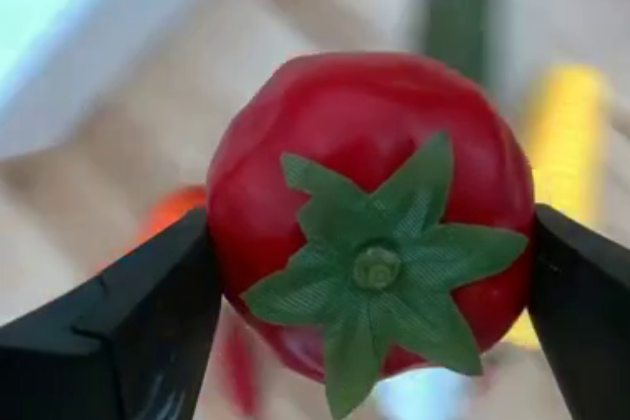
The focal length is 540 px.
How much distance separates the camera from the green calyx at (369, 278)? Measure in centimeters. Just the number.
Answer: 8.2
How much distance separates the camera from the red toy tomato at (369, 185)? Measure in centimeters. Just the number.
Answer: 8.4
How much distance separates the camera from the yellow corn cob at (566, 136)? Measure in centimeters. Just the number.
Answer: 22.0
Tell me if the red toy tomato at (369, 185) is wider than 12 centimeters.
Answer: no
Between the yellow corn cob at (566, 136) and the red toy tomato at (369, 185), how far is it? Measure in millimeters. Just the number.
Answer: 165
